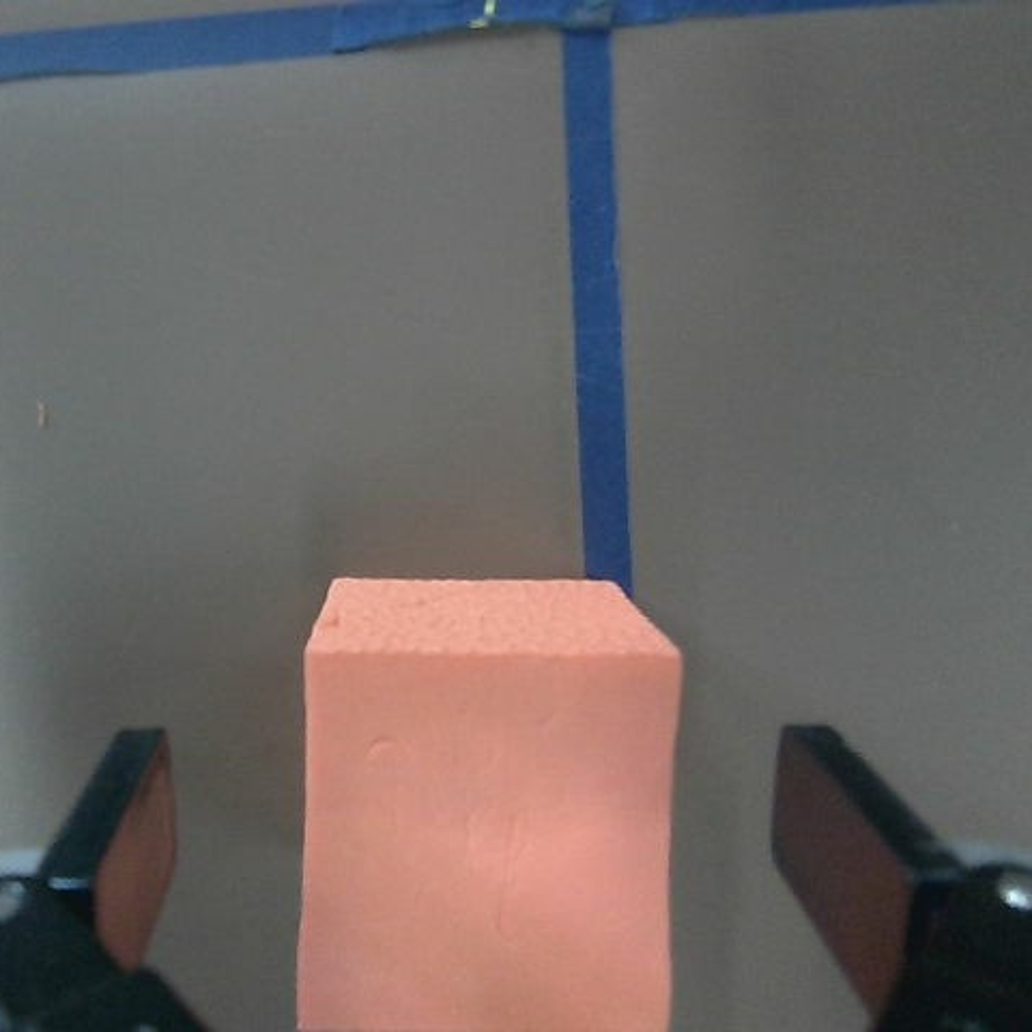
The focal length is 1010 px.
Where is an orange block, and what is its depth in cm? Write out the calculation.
Pixel: (493, 719)
Edge pixels: (308, 802), (670, 812)
Apparent size = sqrt((670 - 308)^2 + (812 - 802)^2) = 362 px
True size ≈ 5.5 cm
Depth = focal length * true size / apparent size = 1010 * 5.5 / 362 = 15.3 cm
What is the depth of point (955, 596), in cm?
21.0
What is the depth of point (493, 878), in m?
0.153
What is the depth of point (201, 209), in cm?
20.3
